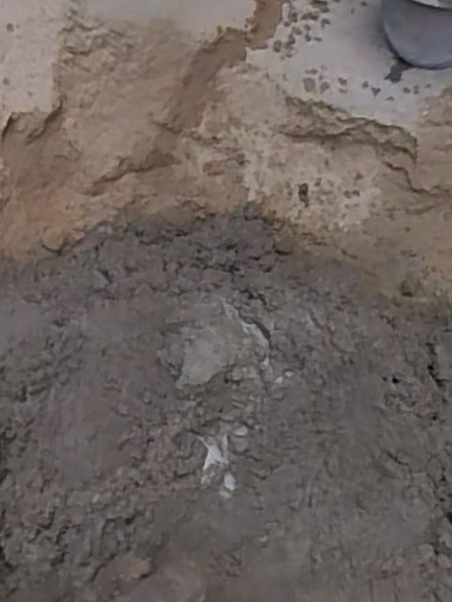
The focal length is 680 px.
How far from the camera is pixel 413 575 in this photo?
821 millimetres

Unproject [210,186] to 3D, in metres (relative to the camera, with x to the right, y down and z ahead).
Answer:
(-0.028, -0.211, 1.262)

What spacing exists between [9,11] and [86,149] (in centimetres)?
24.5

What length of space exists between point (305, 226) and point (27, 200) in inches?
19.99

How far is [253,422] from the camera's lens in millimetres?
915

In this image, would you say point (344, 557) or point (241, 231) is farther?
point (241, 231)

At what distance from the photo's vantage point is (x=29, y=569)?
0.810 metres

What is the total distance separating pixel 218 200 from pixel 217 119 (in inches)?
5.65

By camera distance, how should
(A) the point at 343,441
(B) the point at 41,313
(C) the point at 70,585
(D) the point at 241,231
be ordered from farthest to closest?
(D) the point at 241,231
(B) the point at 41,313
(A) the point at 343,441
(C) the point at 70,585

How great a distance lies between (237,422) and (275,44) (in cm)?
67.2

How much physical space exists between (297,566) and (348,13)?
0.961 meters

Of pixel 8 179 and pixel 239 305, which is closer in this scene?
pixel 239 305

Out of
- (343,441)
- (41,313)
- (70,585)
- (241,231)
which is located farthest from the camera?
(241,231)

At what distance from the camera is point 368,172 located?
1220 mm

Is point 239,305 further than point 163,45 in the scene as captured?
No

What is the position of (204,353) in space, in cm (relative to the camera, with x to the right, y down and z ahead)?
(-2.8, 7.0, 89.6)

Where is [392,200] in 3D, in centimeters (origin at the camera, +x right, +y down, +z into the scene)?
(30.3, -18.3, 122.7)

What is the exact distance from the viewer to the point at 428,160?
1.184m

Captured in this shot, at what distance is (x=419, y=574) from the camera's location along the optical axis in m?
0.819

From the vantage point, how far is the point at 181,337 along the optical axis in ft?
3.006

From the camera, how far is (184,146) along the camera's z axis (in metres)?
1.244

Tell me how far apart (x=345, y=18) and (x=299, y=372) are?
0.713 metres

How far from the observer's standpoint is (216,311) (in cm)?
93.3
